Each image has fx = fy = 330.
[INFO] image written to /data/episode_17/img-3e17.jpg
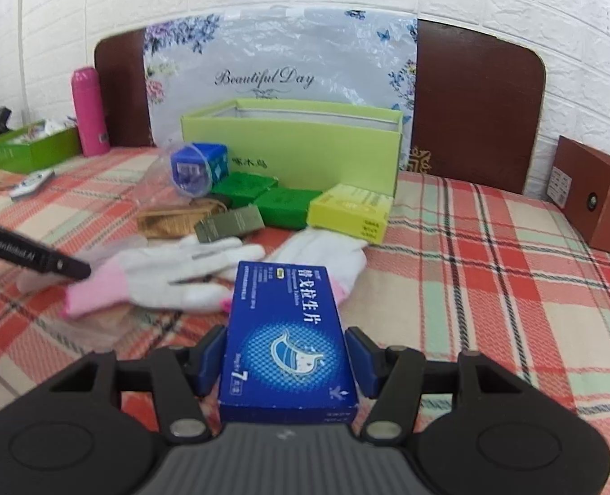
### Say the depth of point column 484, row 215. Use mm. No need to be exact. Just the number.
380

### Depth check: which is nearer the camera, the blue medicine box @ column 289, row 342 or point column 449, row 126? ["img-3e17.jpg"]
blue medicine box @ column 289, row 342

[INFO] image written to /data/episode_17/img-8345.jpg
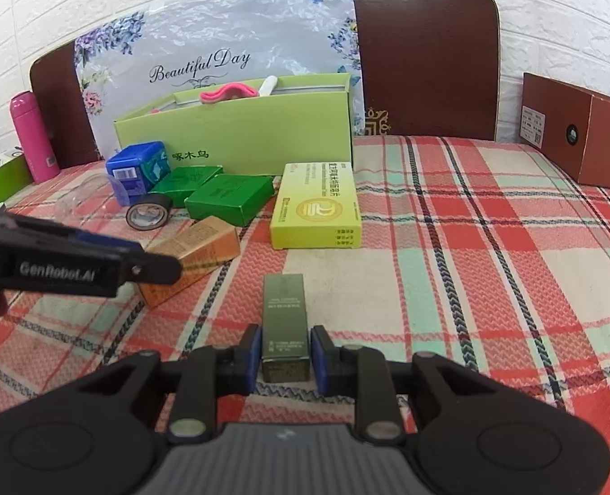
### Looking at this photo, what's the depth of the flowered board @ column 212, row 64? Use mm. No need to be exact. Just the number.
435

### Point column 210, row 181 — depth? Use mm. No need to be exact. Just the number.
315

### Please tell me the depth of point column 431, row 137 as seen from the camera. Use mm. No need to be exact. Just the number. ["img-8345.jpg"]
428

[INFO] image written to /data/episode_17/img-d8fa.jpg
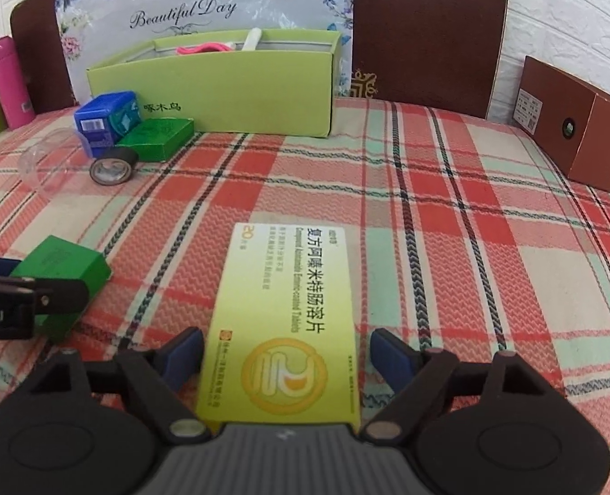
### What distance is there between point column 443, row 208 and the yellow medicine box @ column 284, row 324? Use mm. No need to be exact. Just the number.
171

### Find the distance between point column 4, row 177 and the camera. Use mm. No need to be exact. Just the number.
289

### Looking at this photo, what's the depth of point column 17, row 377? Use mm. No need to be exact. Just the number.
126

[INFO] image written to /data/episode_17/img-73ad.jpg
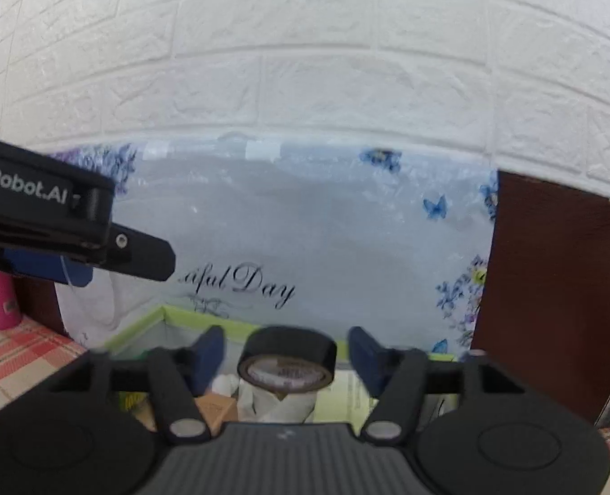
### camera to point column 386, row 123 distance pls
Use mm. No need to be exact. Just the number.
255

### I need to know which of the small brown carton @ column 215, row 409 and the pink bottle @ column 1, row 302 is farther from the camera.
pink bottle

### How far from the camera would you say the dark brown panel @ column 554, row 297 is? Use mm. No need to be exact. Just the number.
227

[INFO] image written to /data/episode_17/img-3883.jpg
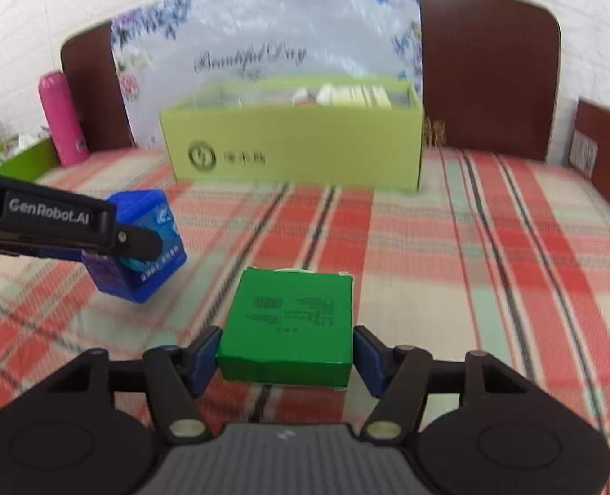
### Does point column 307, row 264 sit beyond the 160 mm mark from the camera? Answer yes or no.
yes

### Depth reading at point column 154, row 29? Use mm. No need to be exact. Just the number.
406

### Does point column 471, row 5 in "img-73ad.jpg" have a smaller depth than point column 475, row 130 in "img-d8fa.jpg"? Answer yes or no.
yes

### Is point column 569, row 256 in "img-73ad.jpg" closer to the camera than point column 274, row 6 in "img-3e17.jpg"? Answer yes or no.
yes

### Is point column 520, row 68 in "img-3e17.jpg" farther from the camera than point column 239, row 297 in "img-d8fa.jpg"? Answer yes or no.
yes

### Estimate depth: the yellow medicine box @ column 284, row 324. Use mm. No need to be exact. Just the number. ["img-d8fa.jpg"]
149

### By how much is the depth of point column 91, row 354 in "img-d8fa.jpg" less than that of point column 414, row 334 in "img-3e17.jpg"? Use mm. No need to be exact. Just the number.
81

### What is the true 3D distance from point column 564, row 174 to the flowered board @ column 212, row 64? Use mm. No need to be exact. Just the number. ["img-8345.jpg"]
512

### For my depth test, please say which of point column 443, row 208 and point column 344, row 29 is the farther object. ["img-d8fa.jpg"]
point column 344, row 29

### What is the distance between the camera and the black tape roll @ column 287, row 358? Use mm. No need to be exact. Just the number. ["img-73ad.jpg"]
116

